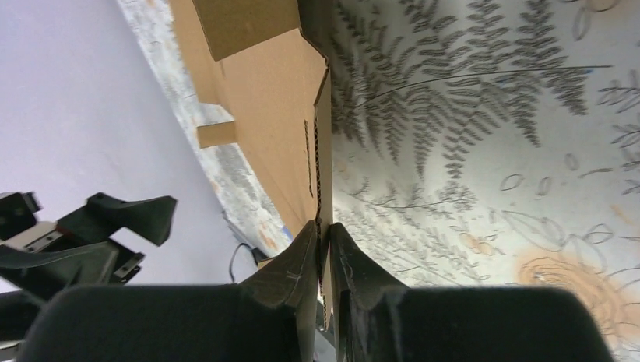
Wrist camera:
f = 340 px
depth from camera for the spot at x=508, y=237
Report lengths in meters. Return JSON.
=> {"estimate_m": 0.155}
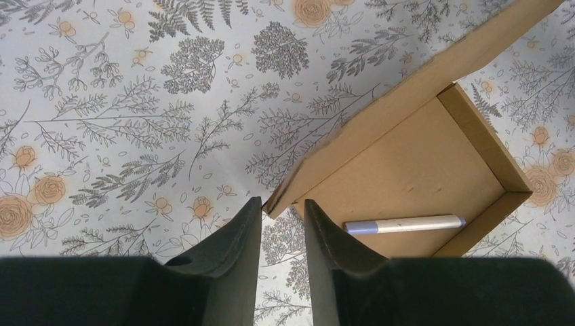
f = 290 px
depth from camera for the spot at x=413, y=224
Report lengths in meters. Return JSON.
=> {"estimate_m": 0.286}
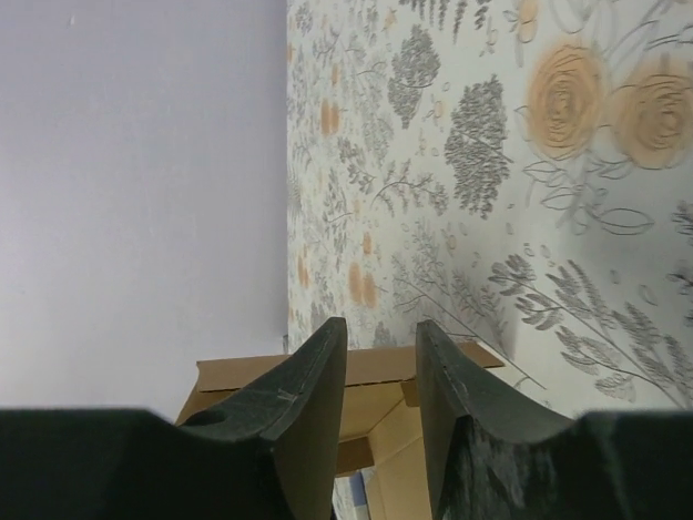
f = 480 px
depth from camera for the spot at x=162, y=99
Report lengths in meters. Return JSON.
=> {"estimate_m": 0.714}
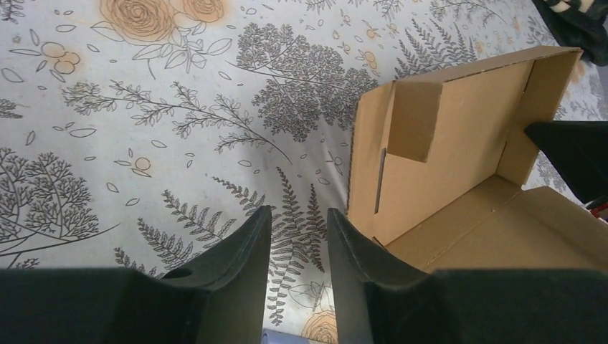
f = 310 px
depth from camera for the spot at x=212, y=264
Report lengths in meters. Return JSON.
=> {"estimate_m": 0.082}
